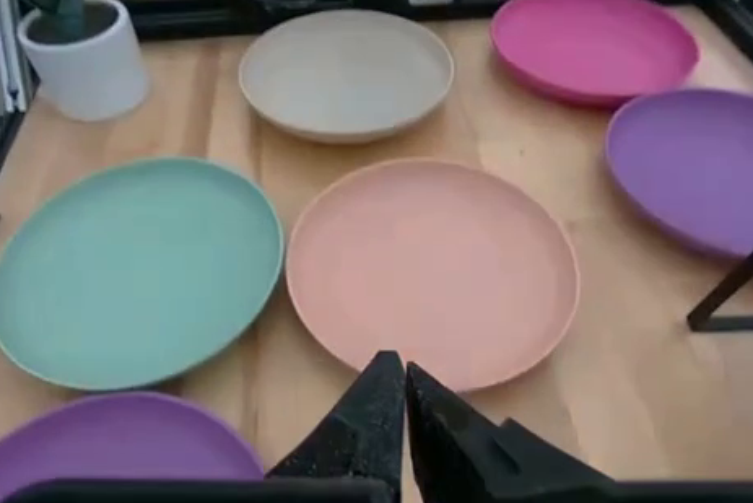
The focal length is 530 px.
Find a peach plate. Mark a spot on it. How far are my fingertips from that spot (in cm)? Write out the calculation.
Where the fingertips would meet: at (394, 372), depth ≈ 10.9 cm
Peach plate: at (433, 269), depth ≈ 37.8 cm
Forward = object depth − fingertip depth = 37.8 − 10.9 = 26.9 cm
Right of the fingertips ≈ 5.4 cm
Down from the fingertips ≈ -2.7 cm
Total distance = √(forward² + right² + down²) = √(26.9² + 5.4² + (-2.7)²) = 27.6 cm
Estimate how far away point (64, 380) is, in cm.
30.8
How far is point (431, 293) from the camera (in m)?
0.366
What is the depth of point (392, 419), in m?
0.075
